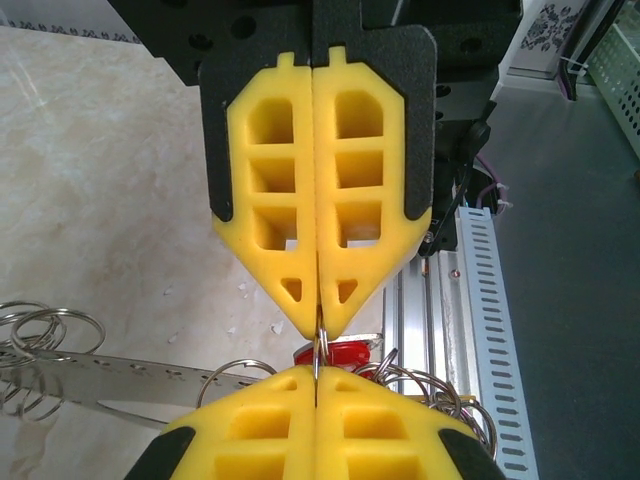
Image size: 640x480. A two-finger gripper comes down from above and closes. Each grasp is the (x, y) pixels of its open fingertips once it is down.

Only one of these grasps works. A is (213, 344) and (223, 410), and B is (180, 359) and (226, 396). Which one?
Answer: A

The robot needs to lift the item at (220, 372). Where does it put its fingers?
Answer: [[224, 349], [240, 389]]

